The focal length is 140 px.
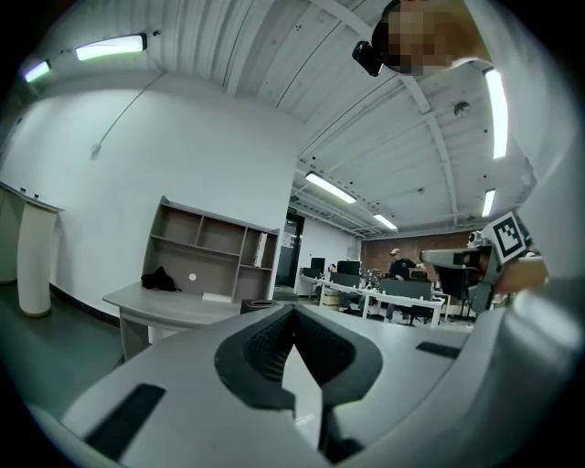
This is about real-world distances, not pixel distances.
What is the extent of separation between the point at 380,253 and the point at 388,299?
154.92 inches

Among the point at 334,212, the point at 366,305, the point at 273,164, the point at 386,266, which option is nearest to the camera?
the point at 273,164

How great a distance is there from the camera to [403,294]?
1.693 meters

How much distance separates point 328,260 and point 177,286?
4.886 m

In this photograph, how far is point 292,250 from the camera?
14.891 feet

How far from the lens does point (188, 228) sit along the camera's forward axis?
860 millimetres

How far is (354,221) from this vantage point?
4.495m

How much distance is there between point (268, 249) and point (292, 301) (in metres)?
3.385

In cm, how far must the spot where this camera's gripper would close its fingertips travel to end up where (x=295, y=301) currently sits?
435.8

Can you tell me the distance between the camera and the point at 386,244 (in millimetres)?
5047

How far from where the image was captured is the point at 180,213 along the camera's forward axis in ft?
2.699

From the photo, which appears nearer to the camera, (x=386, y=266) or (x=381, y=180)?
(x=381, y=180)

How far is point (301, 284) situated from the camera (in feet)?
14.850

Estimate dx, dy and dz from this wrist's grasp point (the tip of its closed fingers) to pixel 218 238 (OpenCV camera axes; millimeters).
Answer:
(-565, -32, 869)

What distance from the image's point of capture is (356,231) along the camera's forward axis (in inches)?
217.34

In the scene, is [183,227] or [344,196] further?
[344,196]

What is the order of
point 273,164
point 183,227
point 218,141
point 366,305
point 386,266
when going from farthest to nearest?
point 386,266 > point 366,305 > point 273,164 > point 218,141 > point 183,227

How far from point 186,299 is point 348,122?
2.537 metres

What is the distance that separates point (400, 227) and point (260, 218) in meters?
5.640

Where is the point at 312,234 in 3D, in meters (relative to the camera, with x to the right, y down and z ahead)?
(0.718, -0.031, 4.844)

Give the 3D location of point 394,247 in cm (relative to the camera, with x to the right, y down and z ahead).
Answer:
(408.8, 47.6, 474.3)

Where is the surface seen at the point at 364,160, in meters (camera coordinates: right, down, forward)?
(1.265, -1.315, 2.073)

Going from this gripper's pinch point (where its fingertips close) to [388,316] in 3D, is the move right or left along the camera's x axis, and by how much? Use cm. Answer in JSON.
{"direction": "right", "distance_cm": 220.3}

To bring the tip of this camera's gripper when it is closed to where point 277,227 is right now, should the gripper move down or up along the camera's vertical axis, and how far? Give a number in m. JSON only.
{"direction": "up", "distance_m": 0.128}

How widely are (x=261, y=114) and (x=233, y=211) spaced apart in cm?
122.6

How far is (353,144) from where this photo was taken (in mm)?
1821

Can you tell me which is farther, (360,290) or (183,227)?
(360,290)
